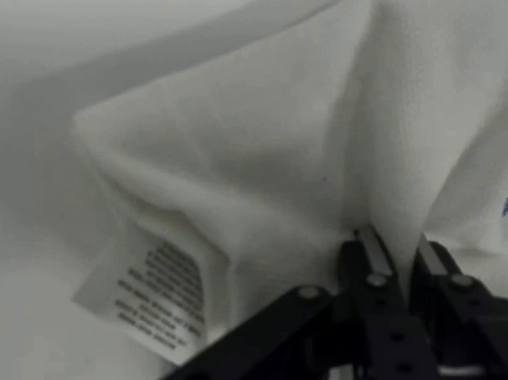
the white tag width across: 43 mm.
